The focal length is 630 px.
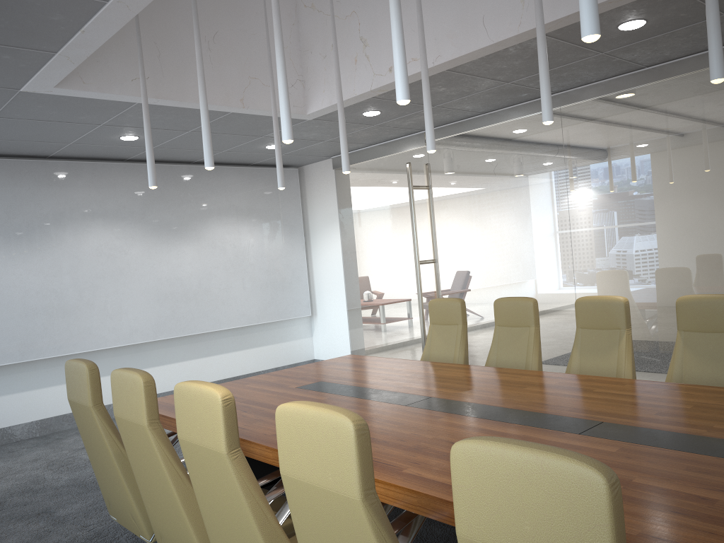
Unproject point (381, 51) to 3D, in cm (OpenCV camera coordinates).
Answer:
(18, -209, 596)

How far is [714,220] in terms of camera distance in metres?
5.92

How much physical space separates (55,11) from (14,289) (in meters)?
4.85

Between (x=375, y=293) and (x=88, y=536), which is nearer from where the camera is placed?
(x=88, y=536)

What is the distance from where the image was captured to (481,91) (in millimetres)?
6585

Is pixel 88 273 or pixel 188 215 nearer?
pixel 88 273

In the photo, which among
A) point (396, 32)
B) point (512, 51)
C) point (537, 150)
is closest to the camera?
point (396, 32)

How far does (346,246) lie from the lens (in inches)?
390

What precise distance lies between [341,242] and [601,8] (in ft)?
19.9

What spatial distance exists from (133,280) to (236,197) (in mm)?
2056

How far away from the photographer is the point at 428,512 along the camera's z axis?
256 centimetres

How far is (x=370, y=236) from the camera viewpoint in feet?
31.1

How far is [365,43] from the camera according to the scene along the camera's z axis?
6105mm

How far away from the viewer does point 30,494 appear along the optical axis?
569 cm

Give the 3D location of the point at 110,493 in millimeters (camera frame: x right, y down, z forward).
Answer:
(-1610, 1420, 4017)

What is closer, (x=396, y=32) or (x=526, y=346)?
(x=396, y=32)

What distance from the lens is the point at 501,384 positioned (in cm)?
444

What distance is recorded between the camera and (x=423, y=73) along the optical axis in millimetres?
4729

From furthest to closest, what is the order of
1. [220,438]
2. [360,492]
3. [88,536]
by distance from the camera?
[88,536], [220,438], [360,492]

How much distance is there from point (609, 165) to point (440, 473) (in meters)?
4.90

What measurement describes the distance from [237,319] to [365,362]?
420cm

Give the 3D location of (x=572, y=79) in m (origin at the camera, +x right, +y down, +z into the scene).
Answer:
(2.16, -1.97, 6.43)

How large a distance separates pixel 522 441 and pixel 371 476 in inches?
23.9
